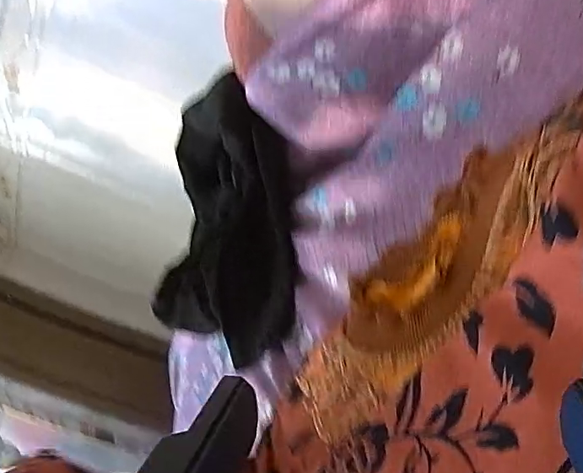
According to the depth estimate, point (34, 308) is 46 inches from the camera.
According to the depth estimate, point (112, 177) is 41 inches from the camera.
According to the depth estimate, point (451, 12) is 15 inches from the camera.
